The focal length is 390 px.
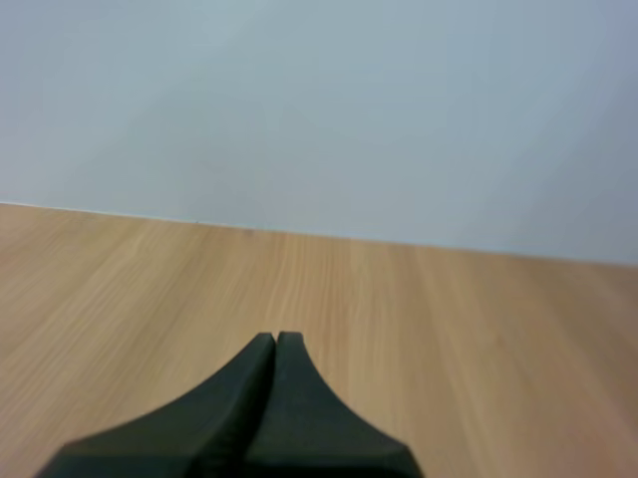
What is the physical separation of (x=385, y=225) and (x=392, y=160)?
3.39 inches

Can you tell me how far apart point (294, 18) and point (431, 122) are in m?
0.18

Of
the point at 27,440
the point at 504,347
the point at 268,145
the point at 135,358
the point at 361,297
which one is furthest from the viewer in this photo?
the point at 268,145

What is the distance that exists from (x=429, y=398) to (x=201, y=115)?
14.50 inches

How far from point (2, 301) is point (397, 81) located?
436 millimetres

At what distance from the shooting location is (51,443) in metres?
0.24

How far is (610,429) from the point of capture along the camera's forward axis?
0.932 feet

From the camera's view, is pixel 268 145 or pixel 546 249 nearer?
pixel 268 145

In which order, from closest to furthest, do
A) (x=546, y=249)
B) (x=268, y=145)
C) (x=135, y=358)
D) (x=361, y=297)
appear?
(x=135, y=358)
(x=361, y=297)
(x=268, y=145)
(x=546, y=249)

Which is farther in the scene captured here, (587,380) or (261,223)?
(261,223)

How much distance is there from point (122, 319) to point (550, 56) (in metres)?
0.48

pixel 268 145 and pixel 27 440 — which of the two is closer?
pixel 27 440

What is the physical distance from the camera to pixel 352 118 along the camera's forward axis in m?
0.42

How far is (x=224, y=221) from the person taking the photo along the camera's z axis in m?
0.51

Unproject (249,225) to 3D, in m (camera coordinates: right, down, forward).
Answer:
(-0.094, -0.023, 0.505)

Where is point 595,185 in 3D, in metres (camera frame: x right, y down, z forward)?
(0.320, -0.067, 0.447)

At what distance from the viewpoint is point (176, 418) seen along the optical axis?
2.42 inches

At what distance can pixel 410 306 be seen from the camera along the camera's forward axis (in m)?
0.39

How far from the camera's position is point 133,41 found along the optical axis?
0.40 m

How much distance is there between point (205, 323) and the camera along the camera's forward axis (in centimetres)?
34.8

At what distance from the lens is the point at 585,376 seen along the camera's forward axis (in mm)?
327

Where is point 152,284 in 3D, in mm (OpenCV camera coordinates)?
(-172, 42, 391)

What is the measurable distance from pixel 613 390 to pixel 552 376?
0.155 feet
